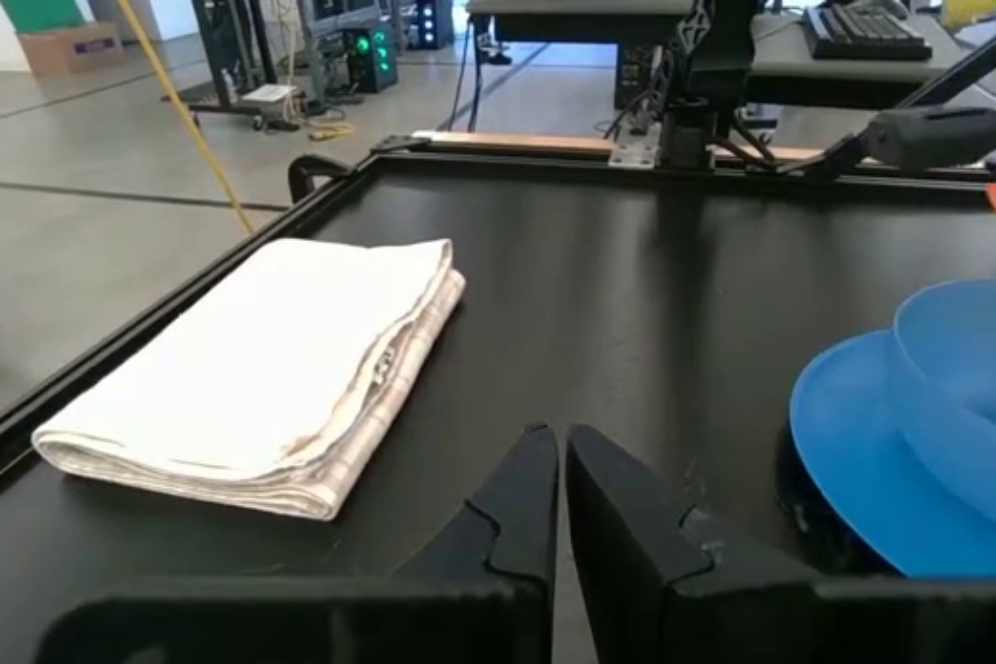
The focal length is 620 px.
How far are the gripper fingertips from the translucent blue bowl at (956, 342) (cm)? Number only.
34.9

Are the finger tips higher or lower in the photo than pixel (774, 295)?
lower

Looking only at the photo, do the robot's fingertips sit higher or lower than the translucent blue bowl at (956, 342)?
lower

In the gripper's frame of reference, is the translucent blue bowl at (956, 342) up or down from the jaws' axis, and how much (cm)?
down 6.1

